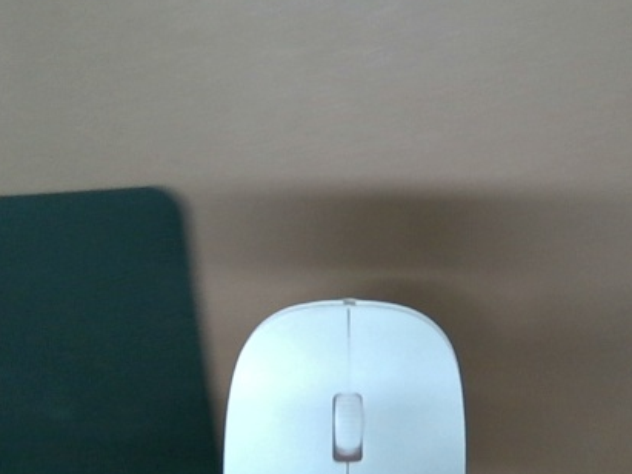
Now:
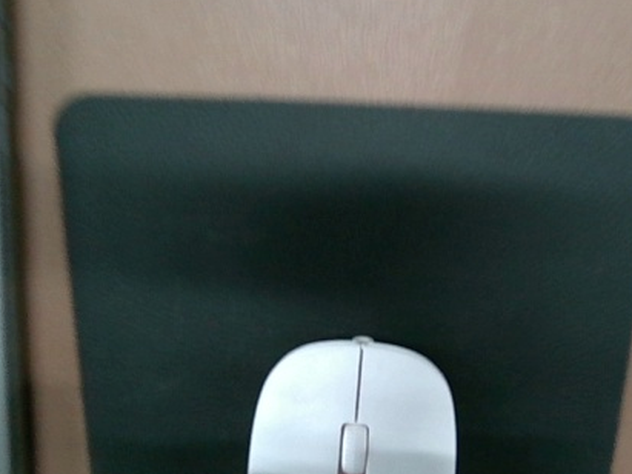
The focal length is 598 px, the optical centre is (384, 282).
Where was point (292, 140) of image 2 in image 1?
out of view
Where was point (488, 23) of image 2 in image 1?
[32, 138]
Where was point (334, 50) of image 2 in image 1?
out of view
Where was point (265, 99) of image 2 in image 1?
out of view
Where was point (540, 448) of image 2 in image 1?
[157, 433]
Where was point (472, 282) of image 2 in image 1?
[72, 316]
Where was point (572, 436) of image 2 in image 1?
[178, 422]
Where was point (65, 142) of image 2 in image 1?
out of view
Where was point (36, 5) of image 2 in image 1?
out of view
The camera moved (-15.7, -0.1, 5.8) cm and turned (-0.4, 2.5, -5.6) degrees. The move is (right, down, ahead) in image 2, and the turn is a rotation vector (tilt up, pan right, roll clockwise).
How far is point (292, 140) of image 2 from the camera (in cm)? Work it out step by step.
Match in image 1: out of view, so can't triangulate
Estimated depth: about 15.8 cm
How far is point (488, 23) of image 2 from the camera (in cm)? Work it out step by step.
Match in image 1: (32, 138)
Lens distortion: small
With the camera's turn undone = (32, 138) rotated by (0.4, -2.5, 5.6) degrees = (12, 94)
Shift in x = 12 - 488 = -476 px
Pixels from centre = 12 - 384 = -372 px
Depth = (focal length * move right - pixels from centre * move ahead) / shift = (598 * (-15.7) - (-372) * 5.8) / (-476) = (-9388.6 - (-2157.6)) / (-476) = -7231 / (-476) = 15.2 cm
